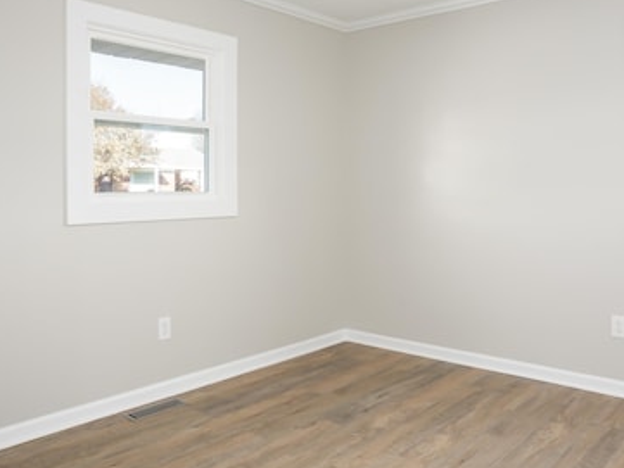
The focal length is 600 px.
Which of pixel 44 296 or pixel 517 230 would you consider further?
pixel 517 230

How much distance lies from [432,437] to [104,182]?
89.0 inches

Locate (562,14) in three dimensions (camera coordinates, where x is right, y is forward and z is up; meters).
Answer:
(1.59, 3.60, 1.39)

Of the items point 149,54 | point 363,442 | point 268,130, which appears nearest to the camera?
point 363,442

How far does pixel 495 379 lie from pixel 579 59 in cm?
212

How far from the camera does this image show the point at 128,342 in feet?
11.6

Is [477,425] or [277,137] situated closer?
[477,425]

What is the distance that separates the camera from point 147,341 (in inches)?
143

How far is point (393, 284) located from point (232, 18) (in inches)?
90.1

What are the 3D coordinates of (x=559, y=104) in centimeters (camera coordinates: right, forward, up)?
(158, 367, 83)

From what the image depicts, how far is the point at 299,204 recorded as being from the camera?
454 cm

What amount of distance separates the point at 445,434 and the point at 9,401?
2.16m

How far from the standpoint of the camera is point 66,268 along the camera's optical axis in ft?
10.6

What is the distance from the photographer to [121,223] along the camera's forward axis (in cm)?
346

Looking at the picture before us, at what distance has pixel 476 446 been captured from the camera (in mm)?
2953

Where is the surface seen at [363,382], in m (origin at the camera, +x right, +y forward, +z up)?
(0.34, 3.92, -0.95)

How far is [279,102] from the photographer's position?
4.33m

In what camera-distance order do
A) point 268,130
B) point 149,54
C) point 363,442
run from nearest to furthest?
1. point 363,442
2. point 149,54
3. point 268,130

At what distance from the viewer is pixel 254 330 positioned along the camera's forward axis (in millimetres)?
4252

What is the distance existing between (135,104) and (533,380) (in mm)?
3029

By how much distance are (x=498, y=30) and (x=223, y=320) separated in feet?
8.83

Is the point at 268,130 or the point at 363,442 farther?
the point at 268,130

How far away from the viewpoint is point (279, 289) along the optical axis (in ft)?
14.5
